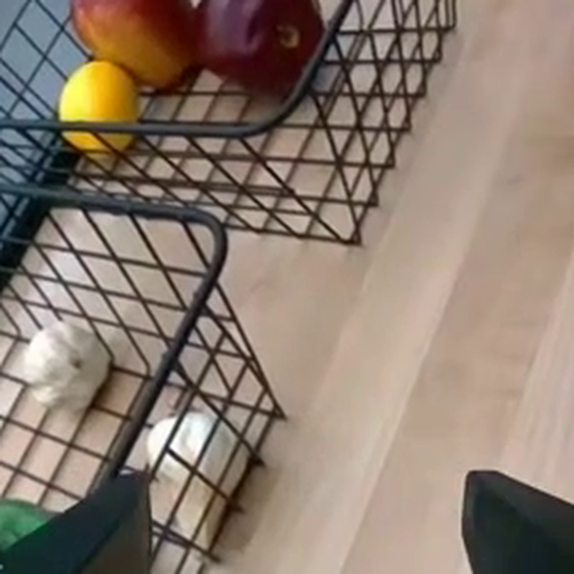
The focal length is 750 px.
> How wide do my fingers need to spread to hold the whitish bulb at (70, 359) (mm)? Answer in JSON.
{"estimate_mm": 45}
> Please compare the lemon at (99, 92) and the whitish bulb at (70, 359) and say which is nearer to the camera. Answer in JSON.
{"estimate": "whitish bulb"}
